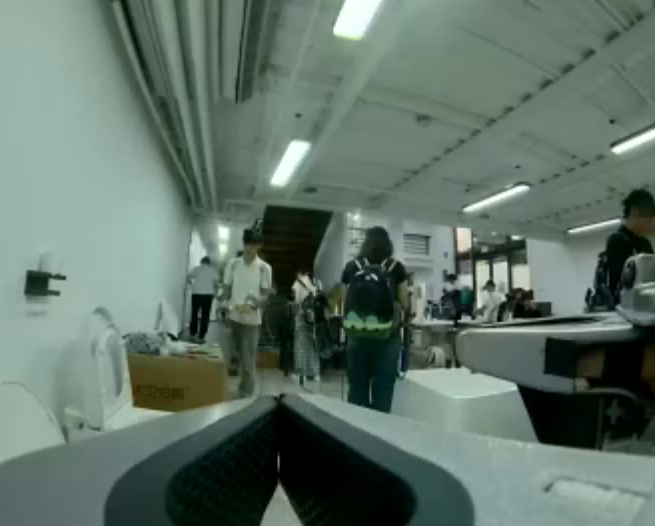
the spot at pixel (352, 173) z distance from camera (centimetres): 433.9
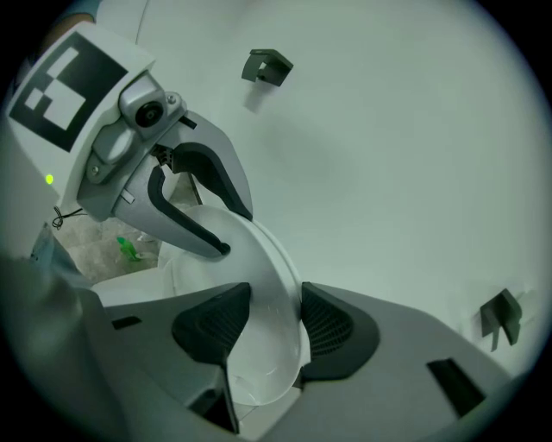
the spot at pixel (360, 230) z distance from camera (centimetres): 31.0
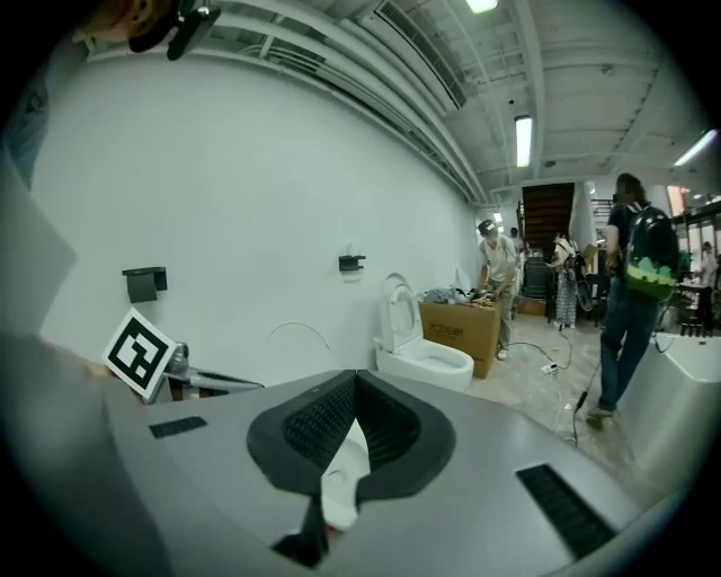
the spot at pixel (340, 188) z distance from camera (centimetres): 114.9
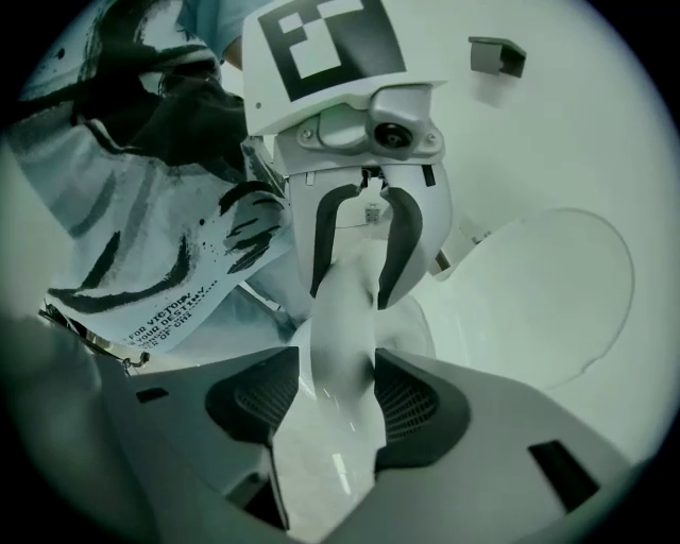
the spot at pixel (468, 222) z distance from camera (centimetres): 63.4
